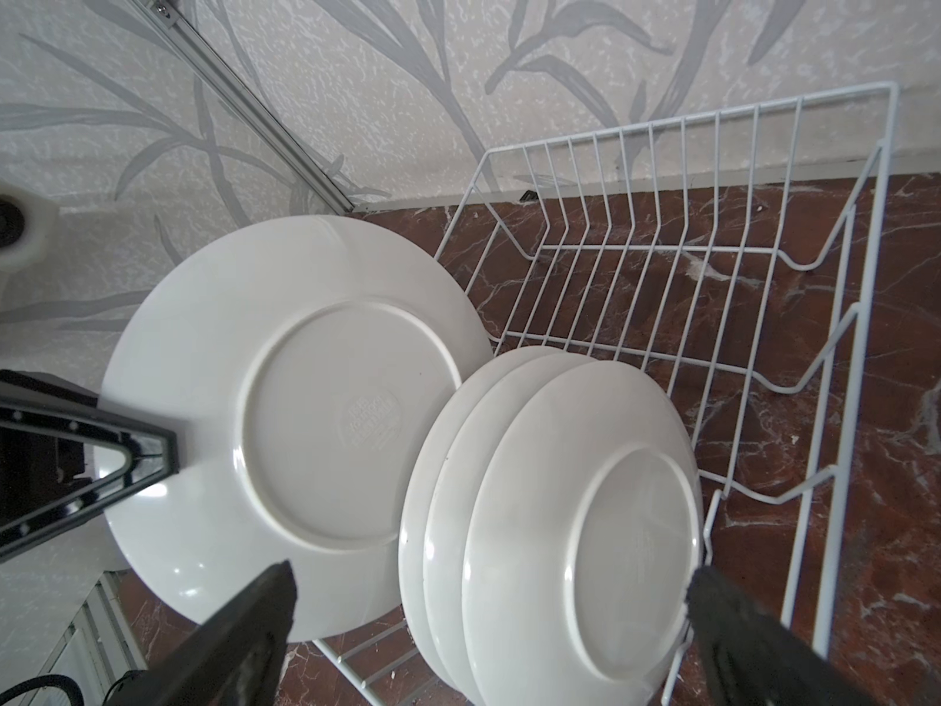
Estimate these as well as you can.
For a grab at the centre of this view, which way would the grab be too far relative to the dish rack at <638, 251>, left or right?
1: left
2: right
1: left

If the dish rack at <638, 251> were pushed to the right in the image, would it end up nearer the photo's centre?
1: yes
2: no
2: no

